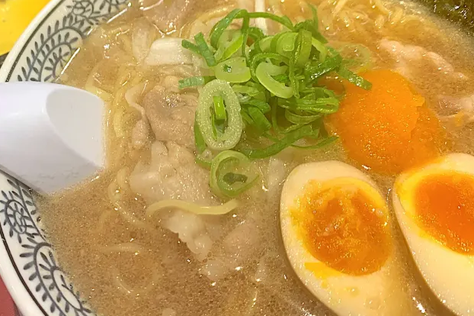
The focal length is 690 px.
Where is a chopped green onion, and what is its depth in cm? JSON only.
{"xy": [264, 85], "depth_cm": 20.1}
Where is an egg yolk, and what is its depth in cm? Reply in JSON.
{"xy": [386, 124], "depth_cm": 19.9}
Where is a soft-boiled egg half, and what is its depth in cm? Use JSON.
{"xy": [347, 248], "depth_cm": 17.8}
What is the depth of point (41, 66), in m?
0.220
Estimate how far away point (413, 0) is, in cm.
24.8
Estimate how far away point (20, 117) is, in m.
0.187
